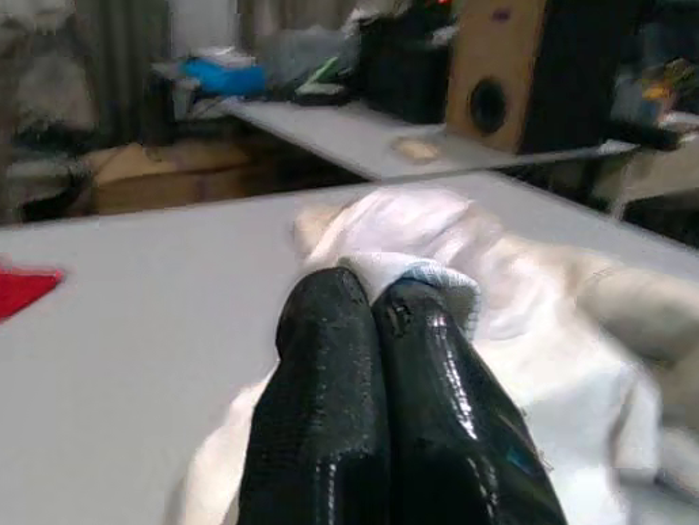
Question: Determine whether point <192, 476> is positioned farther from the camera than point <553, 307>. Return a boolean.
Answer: false

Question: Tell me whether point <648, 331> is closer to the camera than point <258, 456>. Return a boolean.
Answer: false

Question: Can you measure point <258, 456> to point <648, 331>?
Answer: 15.3 in

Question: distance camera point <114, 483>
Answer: 12.3 in

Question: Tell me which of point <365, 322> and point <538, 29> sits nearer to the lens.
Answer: point <365, 322>

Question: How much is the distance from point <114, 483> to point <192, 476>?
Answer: 1.8 in

